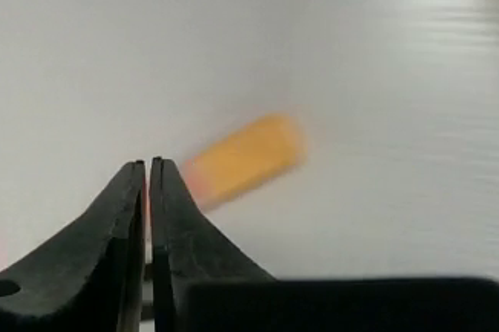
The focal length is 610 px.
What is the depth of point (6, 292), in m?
0.073
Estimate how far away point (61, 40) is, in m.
0.307
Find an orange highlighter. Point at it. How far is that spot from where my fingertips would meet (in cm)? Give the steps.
Where the fingertips would meet: pixel (148, 174), depth ≈ 14.9 cm
Orange highlighter: pixel (244, 158), depth ≈ 25.0 cm
Forward = object depth - fingertip depth = 25.0 - 14.9 = 10.1 cm
Right of the fingertips ≈ 3.6 cm
Down from the fingertips ≈ 0.6 cm
Total distance = √(forward² + right² + down²) = √(10.1² + 3.6² + 0.6²) = 10.7 cm
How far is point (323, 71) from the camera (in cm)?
25.6
